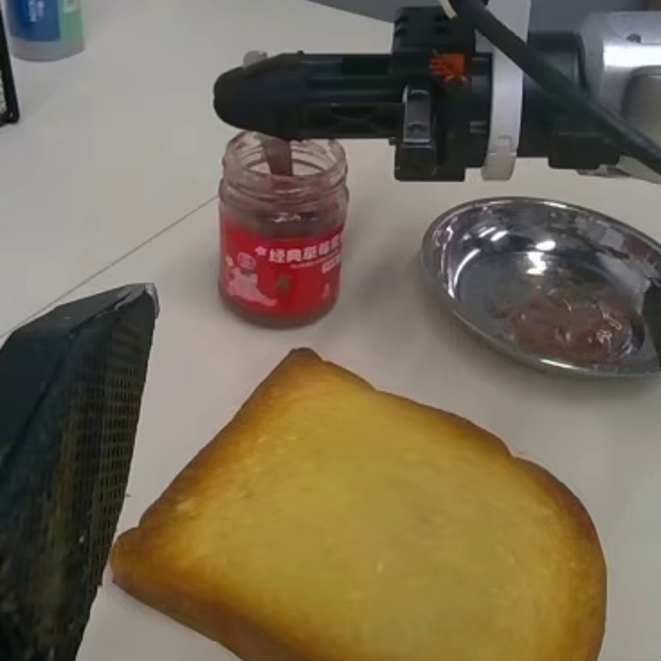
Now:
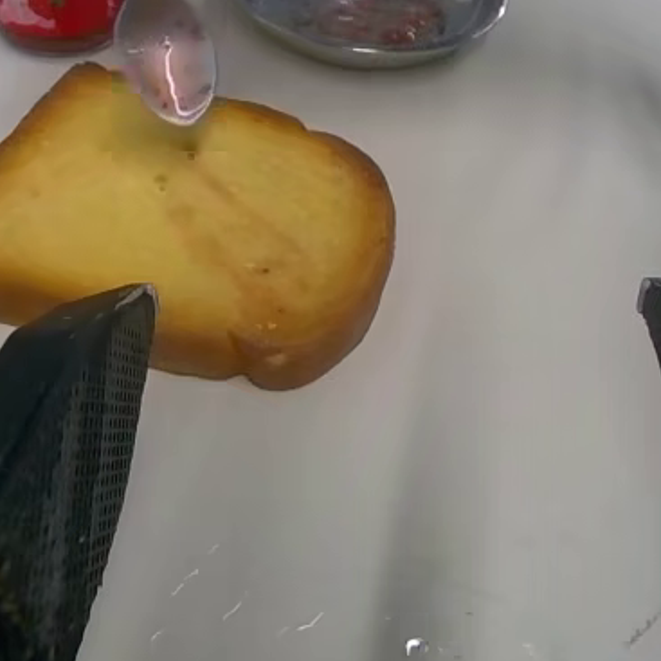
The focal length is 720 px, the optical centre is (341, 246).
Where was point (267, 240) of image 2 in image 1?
[472, 589]
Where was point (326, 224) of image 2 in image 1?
[533, 577]
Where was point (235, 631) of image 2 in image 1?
out of view
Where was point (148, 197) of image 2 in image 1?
[355, 515]
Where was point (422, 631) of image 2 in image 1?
out of view
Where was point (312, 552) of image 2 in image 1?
out of view
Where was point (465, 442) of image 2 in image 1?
out of view
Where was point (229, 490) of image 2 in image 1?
out of view
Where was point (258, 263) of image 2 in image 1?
[463, 619]
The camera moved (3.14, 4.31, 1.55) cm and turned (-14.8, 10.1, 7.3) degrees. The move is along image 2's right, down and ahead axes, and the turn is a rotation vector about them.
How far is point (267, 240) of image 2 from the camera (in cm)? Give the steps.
Same point in image 1: (472, 589)
Lens distortion: small
Without the rotation = (472, 589) rotated by (14.8, -10.1, -7.3) degrees = (365, 368)
Shift in y = 368 − 240 = 128 px
Pixels from centre = 368 − 246 = 122 px
Depth = (focal length × move down − pixels from centre × move ahead) ÷ shift = (720 × 4.31 − 122 × 1.55) ÷ 128 = (3103.2 − 189.1) ÷ 128 = 2914.1 ÷ 128 = 22.8 cm
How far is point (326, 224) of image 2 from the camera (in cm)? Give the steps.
Same point in image 1: (533, 577)
Lens distortion: small
Without the rotation = (533, 577) rotated by (14.8, -10.1, -7.3) degrees = (417, 349)
Shift in y = 349 − 224 = 125 px
Pixels from centre = 349 − 246 = 103 px
Depth = (focal length × move down − pixels from centre × move ahead) ÷ shift = (720 × 4.31 − 103 × 1.55) ÷ 125 = (3103.2 − 159.65) ÷ 125 = 2943.55 ÷ 125 = 23.5 cm
